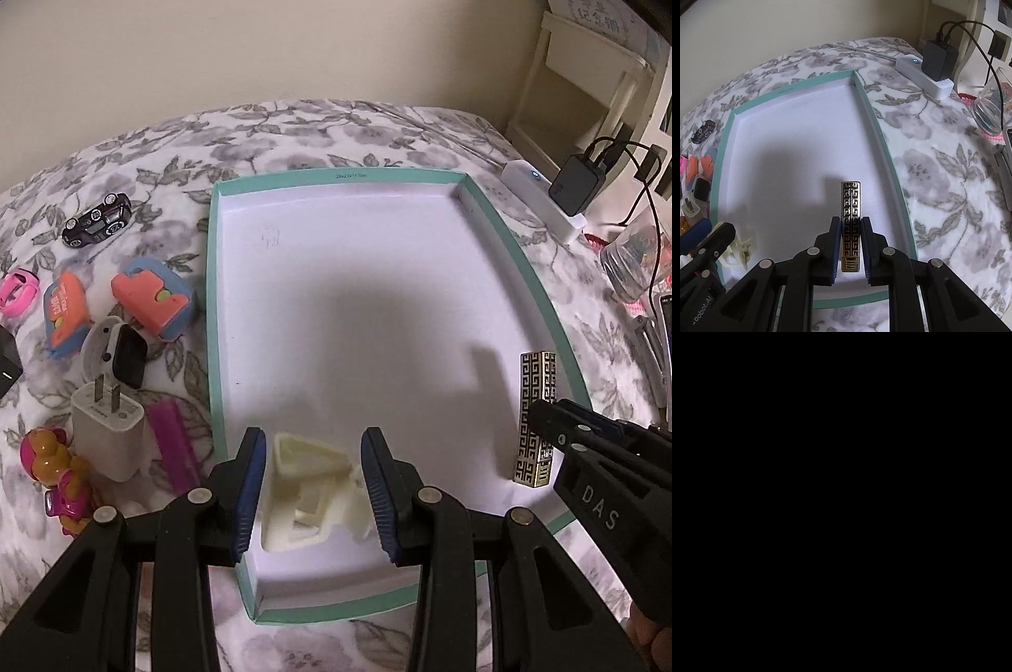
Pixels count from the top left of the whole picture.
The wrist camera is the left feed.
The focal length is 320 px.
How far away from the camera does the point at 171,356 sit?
18.6 centimetres

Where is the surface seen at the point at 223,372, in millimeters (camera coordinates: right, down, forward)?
(-65, 21, 174)

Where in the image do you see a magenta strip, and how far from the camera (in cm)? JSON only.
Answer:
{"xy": [171, 447], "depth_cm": 15.2}

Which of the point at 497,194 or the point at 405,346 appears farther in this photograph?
the point at 497,194

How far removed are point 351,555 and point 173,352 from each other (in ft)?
0.541

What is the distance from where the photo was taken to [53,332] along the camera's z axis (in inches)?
6.47

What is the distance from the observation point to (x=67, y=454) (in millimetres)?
129

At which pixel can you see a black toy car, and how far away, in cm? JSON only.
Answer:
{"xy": [97, 220], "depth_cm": 21.1}

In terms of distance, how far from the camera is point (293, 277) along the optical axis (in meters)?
0.219

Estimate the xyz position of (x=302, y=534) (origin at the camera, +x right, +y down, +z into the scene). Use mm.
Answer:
(-13, 83, 115)

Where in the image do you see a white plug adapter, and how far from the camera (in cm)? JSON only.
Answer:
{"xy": [107, 429], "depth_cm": 12.1}

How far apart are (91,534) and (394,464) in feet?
0.293

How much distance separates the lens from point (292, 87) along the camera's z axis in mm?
365

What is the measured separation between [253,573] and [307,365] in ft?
0.406

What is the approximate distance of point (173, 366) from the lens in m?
0.183

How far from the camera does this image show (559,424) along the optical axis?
0.124 metres

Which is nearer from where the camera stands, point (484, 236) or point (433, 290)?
point (433, 290)

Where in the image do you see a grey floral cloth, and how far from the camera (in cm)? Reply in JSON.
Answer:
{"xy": [290, 129], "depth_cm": 32.7}

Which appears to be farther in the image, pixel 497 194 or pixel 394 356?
pixel 497 194

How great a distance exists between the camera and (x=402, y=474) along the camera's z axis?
87 mm

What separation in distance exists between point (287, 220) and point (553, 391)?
0.227 metres
